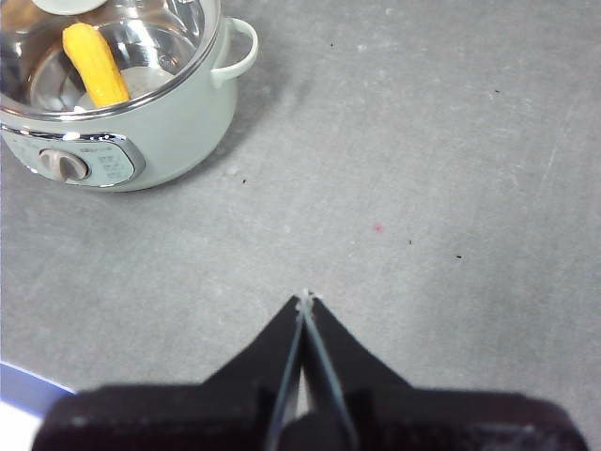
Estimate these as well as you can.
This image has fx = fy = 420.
Which one is farther, camera-wise: the corn near (95,64) or the pot near (142,123)?
=> corn
distance from camera to pixel (4,50)? Measure in centimeters. Just the number.
=> 41.5
Tell me how far into the scene pixel (484,166) sits, measured from the camera. Measure in centimeters. Just the number.
=> 50.0
Give me the depth of pixel (507,136). Measure in centimeters. Just the number.
=> 51.9
Pixel (423,273) and pixel (347,349): which is further from the camera?
=> pixel (423,273)
